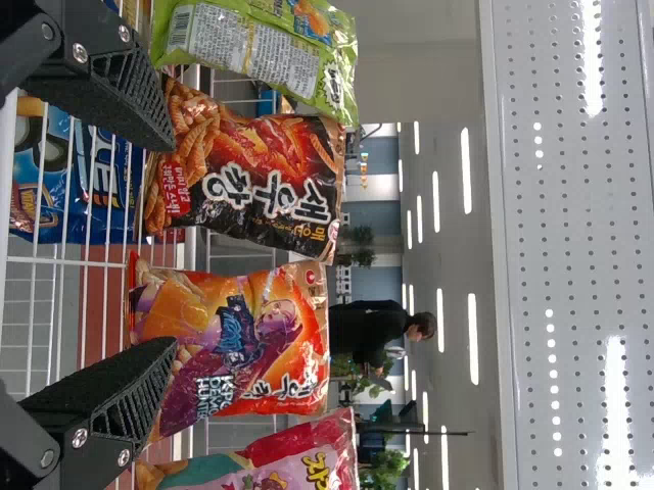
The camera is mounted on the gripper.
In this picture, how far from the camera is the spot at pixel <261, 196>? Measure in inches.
~15.4 in.
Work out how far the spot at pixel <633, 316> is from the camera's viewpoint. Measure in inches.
~16.3 in.
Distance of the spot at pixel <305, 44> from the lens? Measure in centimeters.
~41.8 cm.
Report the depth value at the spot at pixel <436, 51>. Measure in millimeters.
~1641 mm.
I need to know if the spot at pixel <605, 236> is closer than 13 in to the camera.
Nope.
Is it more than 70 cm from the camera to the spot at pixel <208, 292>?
Nope.
